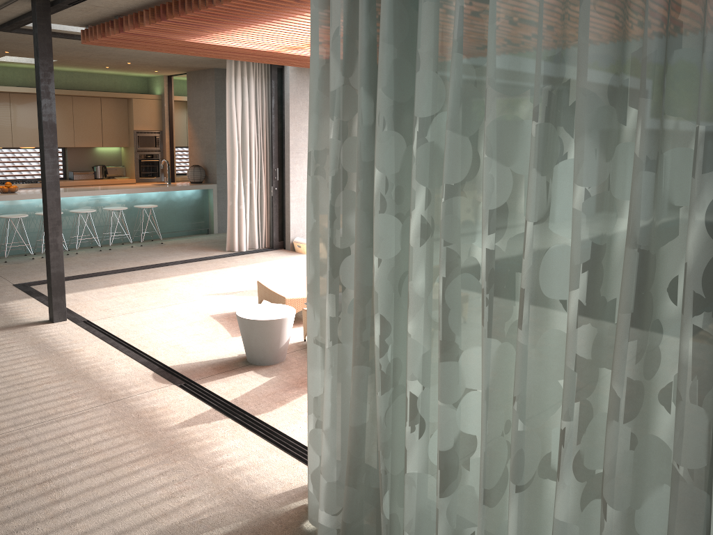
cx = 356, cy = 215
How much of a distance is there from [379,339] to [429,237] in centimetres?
45

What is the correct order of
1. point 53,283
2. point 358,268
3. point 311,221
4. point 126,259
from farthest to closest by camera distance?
point 126,259, point 53,283, point 311,221, point 358,268

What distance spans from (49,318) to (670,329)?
18.6 ft

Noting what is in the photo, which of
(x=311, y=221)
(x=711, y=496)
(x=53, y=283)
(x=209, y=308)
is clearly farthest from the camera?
(x=209, y=308)

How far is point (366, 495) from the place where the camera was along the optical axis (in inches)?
102

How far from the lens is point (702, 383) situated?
5.05 ft

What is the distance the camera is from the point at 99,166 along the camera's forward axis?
12.0 meters

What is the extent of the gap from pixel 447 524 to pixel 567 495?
0.55 m

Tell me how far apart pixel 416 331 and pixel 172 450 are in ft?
6.47

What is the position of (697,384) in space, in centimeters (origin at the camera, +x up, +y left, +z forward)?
(-42, -86, 154)

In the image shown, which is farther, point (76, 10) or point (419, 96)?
point (76, 10)

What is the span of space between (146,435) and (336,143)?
2.28 metres

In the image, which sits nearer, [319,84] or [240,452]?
[319,84]

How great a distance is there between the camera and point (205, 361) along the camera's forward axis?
4.88 m

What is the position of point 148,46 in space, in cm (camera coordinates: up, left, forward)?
(191, 235, 695)

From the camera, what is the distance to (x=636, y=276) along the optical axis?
161 cm

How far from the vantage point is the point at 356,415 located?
249 centimetres

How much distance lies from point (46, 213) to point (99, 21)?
222 cm

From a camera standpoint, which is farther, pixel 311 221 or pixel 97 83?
pixel 97 83

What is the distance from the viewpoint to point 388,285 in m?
2.30

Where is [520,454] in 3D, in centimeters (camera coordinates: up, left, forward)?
(-75, -52, 193)

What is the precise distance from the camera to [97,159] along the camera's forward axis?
12.2m

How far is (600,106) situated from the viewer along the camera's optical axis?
168 centimetres
